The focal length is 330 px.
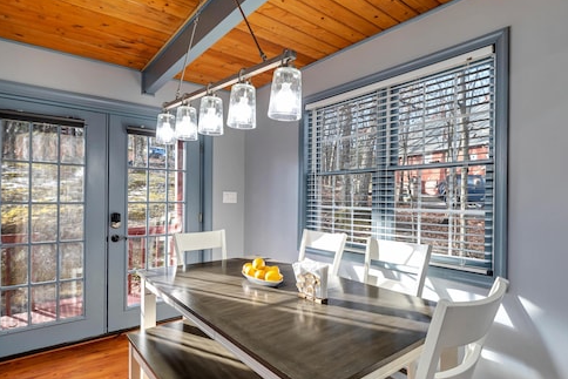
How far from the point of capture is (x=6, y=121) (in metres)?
2.49

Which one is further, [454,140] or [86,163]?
[86,163]

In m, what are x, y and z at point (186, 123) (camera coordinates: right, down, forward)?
(-0.50, -0.33, 1.71)

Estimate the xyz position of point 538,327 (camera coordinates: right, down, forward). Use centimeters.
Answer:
(124, 68, 164)

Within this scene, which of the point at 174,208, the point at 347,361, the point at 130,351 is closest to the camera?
the point at 347,361

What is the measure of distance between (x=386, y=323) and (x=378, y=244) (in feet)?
2.73

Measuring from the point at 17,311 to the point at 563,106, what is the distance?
3.71 meters

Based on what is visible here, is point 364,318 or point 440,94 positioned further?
point 440,94

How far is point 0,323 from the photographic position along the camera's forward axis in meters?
2.42

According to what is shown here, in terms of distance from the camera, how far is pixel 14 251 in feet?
8.22

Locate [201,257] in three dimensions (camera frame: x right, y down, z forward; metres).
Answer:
(-0.86, 0.70, 3.40)

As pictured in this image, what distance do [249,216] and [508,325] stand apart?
2479 mm

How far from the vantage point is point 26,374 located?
225 centimetres

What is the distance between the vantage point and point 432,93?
7.00 ft

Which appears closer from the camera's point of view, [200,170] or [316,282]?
[316,282]

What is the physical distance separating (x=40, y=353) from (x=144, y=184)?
1.57 metres

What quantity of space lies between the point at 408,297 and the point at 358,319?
0.41 meters

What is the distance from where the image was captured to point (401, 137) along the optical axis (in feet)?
7.51

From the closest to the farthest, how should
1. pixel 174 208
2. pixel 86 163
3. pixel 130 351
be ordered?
pixel 130 351, pixel 86 163, pixel 174 208

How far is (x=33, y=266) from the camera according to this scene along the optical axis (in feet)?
8.43

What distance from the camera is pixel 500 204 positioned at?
1.78 meters

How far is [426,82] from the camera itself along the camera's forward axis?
85.3 inches

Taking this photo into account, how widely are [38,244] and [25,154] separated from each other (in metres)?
0.71
